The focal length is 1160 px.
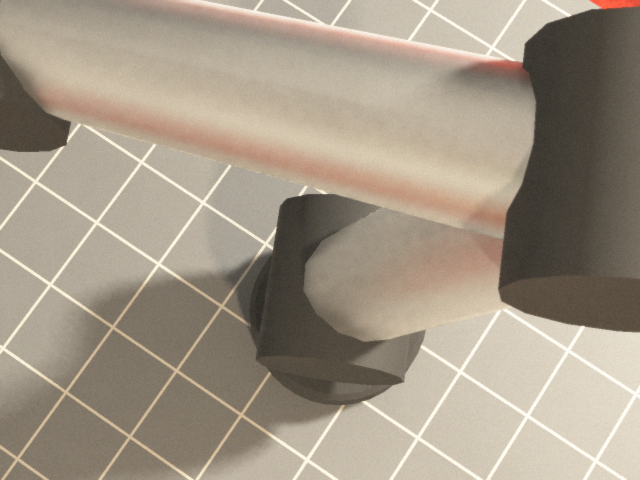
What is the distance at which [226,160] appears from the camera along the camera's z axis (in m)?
0.53

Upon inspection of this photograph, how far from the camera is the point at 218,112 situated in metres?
0.51

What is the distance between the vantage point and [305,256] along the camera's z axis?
702mm

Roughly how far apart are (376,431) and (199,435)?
0.12 metres

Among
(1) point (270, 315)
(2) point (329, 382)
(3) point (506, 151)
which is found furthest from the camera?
(2) point (329, 382)

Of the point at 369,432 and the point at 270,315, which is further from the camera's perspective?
the point at 369,432

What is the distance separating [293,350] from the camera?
0.69 m

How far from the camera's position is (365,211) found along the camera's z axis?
70.2 centimetres

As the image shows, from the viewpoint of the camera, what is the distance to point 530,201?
42.5 cm

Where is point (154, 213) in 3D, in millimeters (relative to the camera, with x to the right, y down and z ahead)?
(-121, -19, 848)

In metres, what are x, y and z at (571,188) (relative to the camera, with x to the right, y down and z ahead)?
(0.089, -0.018, 0.411)

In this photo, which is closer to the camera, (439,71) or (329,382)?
(439,71)

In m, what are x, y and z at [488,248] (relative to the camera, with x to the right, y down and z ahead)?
(0.071, 0.004, 0.491)

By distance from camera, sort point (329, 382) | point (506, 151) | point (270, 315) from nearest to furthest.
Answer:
point (506, 151) → point (270, 315) → point (329, 382)

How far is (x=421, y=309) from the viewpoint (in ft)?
1.91

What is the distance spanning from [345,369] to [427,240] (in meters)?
0.19

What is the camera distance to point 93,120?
56.0 centimetres

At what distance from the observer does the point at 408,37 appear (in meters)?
0.88

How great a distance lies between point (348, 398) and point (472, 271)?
29.0 cm

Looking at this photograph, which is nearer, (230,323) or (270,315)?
(270,315)

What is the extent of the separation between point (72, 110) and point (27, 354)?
30.9 centimetres

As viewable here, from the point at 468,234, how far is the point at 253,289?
1.055 feet

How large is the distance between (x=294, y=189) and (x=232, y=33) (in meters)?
0.35
